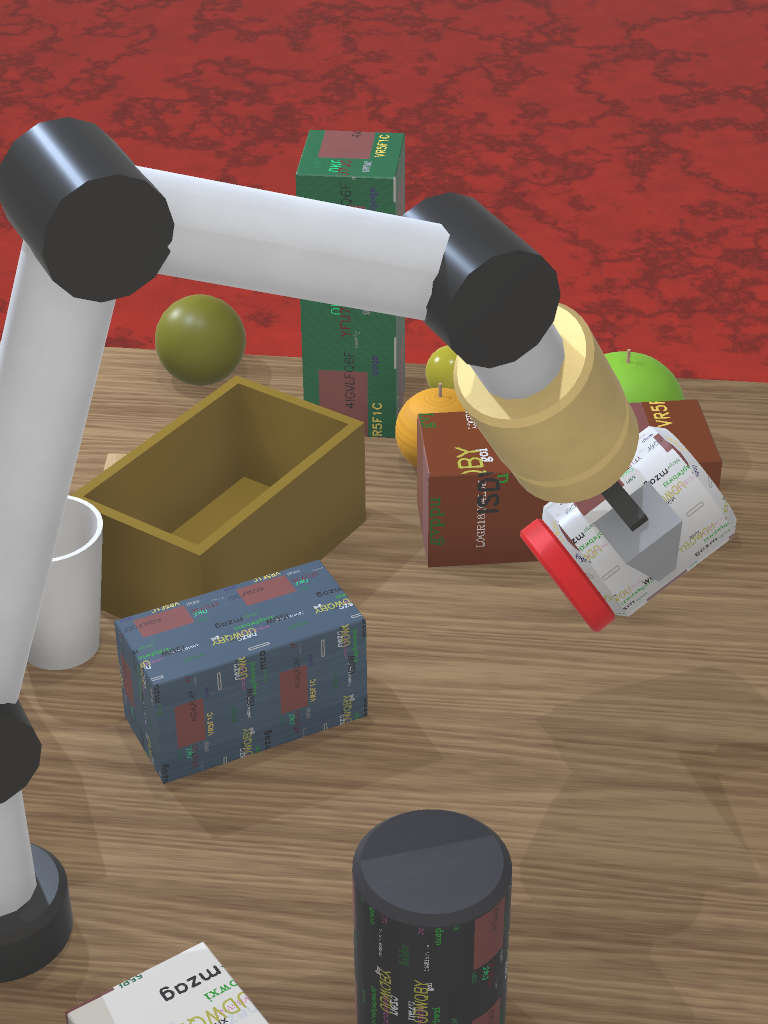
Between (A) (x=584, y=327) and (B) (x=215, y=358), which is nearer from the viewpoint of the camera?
(A) (x=584, y=327)

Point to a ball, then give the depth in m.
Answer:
[200,340], 1.383 m

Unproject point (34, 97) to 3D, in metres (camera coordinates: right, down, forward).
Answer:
(-0.715, -0.849, 3.942)

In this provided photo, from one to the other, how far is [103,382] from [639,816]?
0.573 metres

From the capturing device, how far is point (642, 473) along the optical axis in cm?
102.0

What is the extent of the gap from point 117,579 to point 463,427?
0.244m

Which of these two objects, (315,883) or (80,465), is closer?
(315,883)

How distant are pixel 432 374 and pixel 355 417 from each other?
7.0cm

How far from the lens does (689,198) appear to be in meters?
3.557

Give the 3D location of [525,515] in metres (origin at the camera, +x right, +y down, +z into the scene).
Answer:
(0.090, 0.002, 1.228)

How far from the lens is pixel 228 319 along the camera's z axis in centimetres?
139.5

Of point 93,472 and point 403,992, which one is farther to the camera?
point 93,472

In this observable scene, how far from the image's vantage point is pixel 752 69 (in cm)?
403.4

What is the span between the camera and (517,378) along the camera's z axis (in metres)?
0.876

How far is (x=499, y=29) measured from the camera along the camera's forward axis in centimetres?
421.9

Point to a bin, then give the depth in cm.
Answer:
(219,483), 130.3 cm

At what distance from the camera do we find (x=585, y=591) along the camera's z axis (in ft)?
3.347

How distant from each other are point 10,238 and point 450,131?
911mm

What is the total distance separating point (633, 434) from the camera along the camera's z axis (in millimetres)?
948
